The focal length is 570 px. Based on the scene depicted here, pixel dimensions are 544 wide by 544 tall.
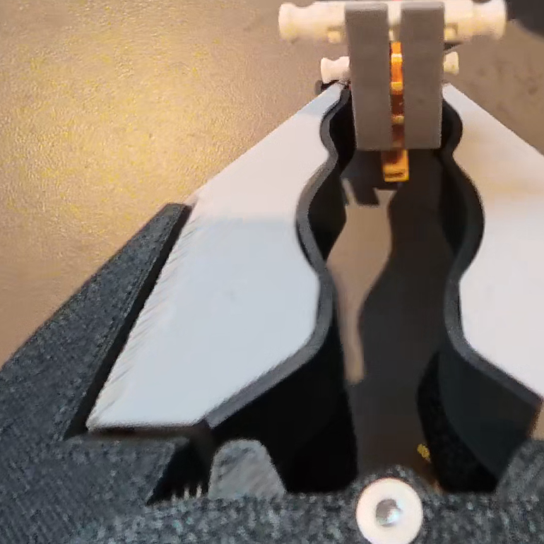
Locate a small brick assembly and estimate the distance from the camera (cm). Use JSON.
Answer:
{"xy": [391, 60], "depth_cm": 7.9}

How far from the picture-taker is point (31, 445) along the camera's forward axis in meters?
0.073

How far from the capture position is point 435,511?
5.5 centimetres

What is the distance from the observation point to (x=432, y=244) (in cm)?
15.4

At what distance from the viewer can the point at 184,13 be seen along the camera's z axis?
14.1 centimetres

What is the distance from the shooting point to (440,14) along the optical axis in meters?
0.071

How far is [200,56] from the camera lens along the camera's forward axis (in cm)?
14.2

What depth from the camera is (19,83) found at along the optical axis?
0.455 ft

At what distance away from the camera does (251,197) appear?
9.8cm
